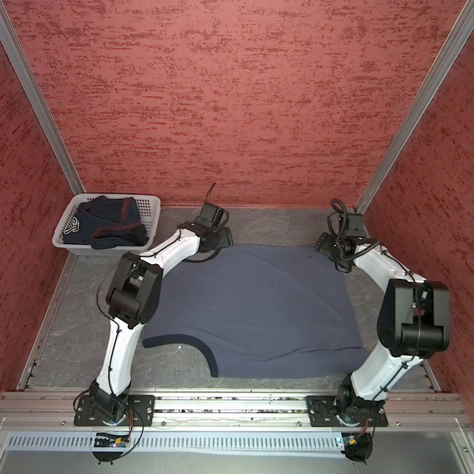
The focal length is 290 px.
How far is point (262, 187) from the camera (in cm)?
119.1
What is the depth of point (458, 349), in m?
0.781
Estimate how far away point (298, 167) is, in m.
1.115
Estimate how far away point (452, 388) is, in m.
0.802
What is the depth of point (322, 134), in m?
1.001
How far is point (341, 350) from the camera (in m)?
0.855
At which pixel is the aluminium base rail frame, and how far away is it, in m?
(435, 411), 0.772 m
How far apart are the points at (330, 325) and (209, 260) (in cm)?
45.9
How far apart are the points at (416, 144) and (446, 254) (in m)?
0.380
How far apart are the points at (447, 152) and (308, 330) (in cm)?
66.5
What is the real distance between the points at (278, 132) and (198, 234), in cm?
51.4
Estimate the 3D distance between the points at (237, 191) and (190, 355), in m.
0.675
